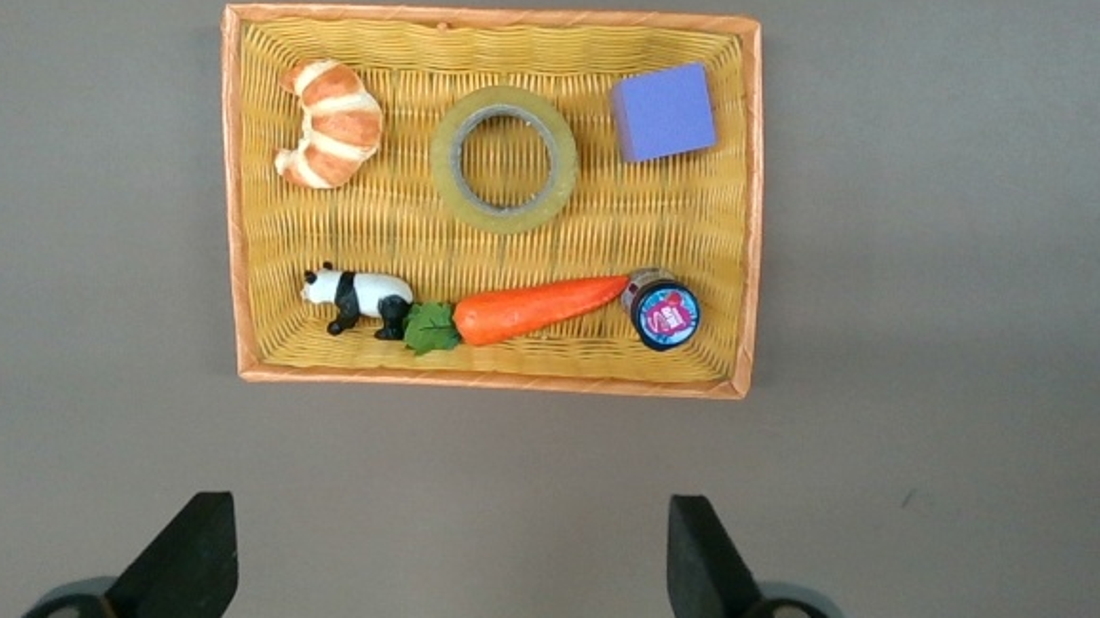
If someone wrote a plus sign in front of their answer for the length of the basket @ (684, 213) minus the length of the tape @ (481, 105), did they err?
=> no
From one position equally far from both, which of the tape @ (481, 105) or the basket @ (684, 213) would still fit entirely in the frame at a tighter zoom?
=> the tape
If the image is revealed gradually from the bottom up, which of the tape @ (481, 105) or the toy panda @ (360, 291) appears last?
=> the tape
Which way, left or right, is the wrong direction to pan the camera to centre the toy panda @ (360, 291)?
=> right
